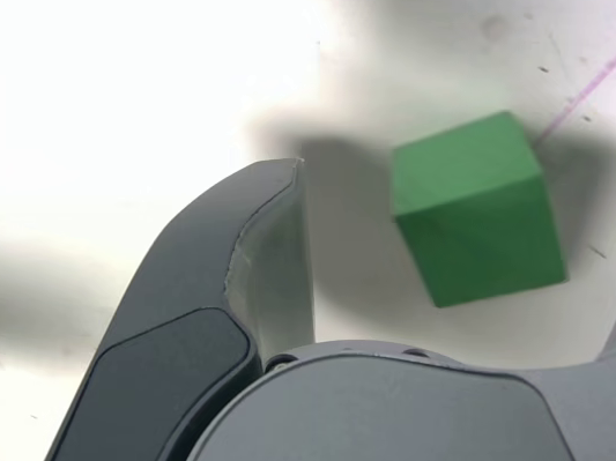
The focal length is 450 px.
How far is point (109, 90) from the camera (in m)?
0.163
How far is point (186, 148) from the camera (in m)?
0.172
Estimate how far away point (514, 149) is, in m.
0.125
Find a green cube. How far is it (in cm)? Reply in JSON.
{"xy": [469, 195], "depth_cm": 12.0}
